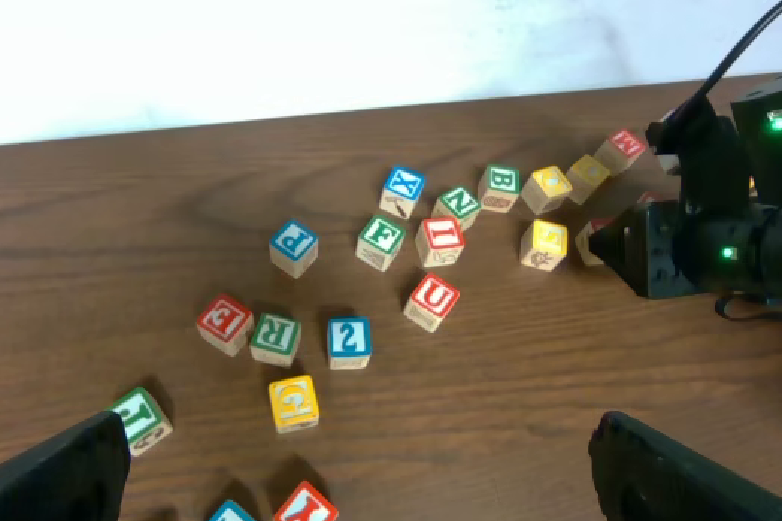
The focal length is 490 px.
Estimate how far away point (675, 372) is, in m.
0.401
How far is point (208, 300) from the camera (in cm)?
39.0
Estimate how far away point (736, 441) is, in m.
0.378
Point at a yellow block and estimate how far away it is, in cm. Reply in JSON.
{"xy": [549, 239], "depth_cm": 41.3}
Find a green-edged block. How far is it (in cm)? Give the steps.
Position in the image: (278, 329)
Edge pixels: (257, 329), (296, 340)
Apparent size = √((296 − 257)² + (340 − 329)²) = 41 px
Real size ≈ 2.9 cm
Distance = focal length × real size / apparent size = 490 × 2.9 / 41 = 34.7 cm
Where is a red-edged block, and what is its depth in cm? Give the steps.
Position in the image: (224, 323)
Edge pixels: (205, 310), (246, 337)
Apparent size = √((246 − 205)² + (337 − 310)²) = 49 px
Real size ≈ 3.6 cm
Distance = focal length × real size / apparent size = 490 × 3.6 / 49 = 36.0 cm
